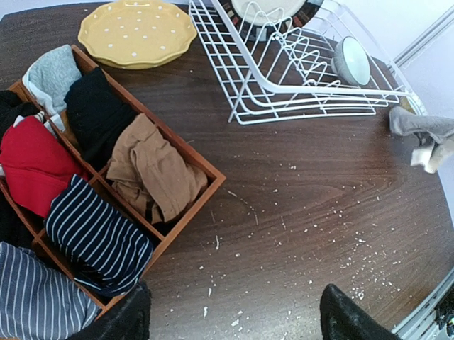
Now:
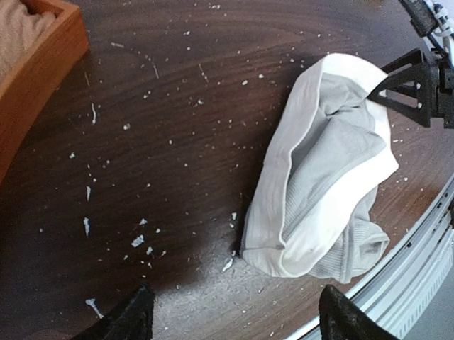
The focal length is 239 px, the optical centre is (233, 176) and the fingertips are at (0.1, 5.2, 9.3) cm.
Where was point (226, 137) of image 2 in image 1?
[292, 266]
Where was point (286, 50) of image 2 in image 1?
[332, 204]
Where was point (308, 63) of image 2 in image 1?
[344, 212]
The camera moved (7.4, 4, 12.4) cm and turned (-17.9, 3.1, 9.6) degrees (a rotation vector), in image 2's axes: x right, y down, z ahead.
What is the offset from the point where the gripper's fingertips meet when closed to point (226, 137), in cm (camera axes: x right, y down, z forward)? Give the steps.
Same point in image 1: (292, 266)
Lens distortion: too large to triangulate
Depth ≈ 18.2 cm
Right of the camera = (x - centre x) × depth / focal length = (226 - 233) × 18.2 / 239 = -0.5 cm
Down from the camera = (y - centre y) × depth / focal length = (137 - 176) × 18.2 / 239 = -3.0 cm
Offset = (right, down, depth) - fingertips = (-0.5, -3.0, 18.2) - (0.1, 5.2, 9.3) = (-0.6, -8.2, 8.9) cm
Between the fingers? no
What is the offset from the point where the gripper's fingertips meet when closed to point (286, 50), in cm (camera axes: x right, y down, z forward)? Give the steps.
Same point in image 1: (332, 204)
Lens distortion: too large to triangulate
Depth ≈ 21.7 cm
Right of the camera ≈ 5.4 cm
Down from the camera ≈ -12.9 cm
Offset = (right, down, depth) - fingertips = (5.4, -12.9, 21.7) - (0.1, 5.2, 9.3) = (5.3, -18.1, 12.4) cm
Between the fingers? no
